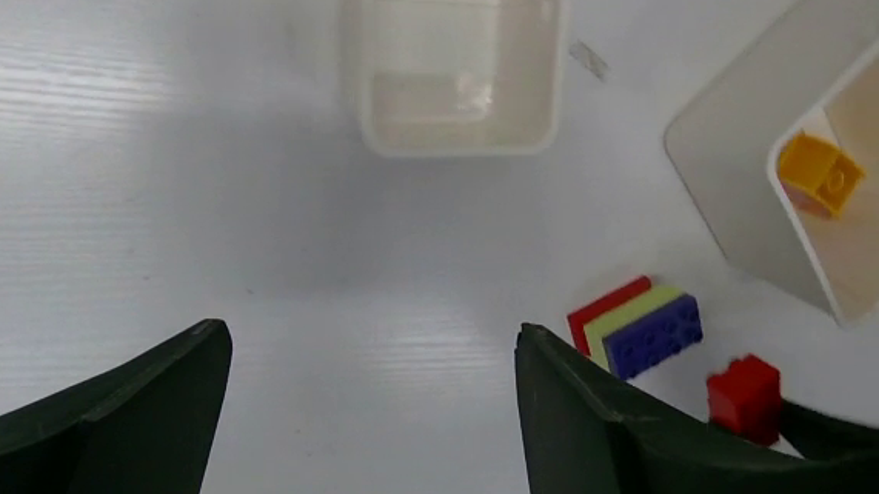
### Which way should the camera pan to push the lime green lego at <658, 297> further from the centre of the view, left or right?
left

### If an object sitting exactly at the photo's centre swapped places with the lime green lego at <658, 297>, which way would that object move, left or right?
right

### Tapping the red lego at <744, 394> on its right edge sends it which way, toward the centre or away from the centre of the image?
toward the centre

